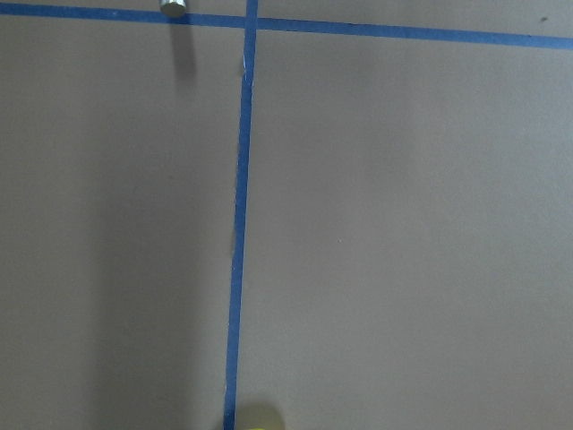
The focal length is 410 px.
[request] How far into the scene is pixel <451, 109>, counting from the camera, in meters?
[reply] 0.366 m
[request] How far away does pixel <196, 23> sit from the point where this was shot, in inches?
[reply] 14.1 in
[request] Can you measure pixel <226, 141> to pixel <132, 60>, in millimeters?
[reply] 107 mm
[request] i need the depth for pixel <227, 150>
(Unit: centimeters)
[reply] 36.2 cm
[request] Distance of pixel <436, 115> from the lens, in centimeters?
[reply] 36.6 cm
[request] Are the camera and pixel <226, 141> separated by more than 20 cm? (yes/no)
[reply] yes
